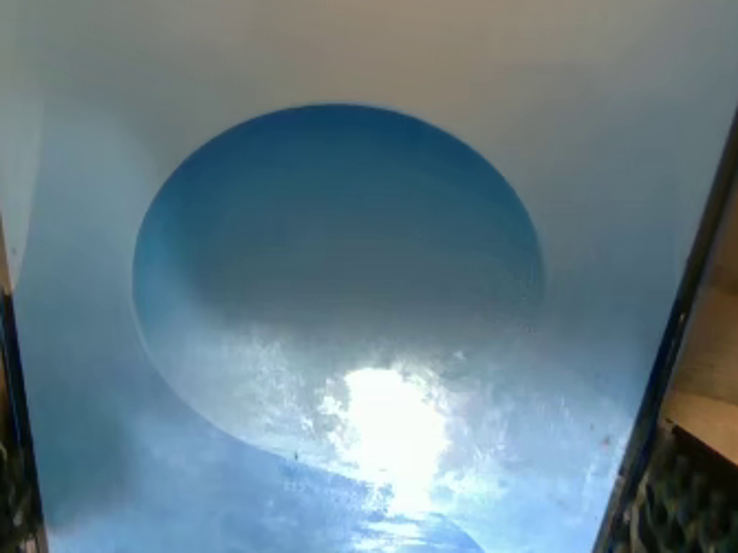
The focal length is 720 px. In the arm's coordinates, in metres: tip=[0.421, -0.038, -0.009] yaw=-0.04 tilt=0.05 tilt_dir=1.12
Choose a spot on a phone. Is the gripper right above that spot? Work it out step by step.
Phone: pixel (373, 36)
Spot straight below the gripper: (324, 456)
Gap right in the picture ~ 0.004 m
Gap up in the picture ~ 0.057 m
Picture right, in the arm's axes = (cos(yaw), sin(yaw)) = (cos(-0.04), sin(-0.04)) = (0.999, -0.040)
Picture up, in the arm's axes = (-sin(yaw), cos(yaw)) = (0.040, 0.999)
Move = gap right * picture right + gap up * picture up = 0.004 * (0.999, -0.040) + 0.057 * (0.040, 0.999) = (0.006, 0.057) m
Target = tip + move = (0.421, -0.038) + (0.006, 0.057) = (0.427, 0.019) m
Length of the move = sqrt(0.006**2 + 0.057**2) = 0.057 m
Lined up (within 0.02 m)? 0.057 >= 0.02, so no
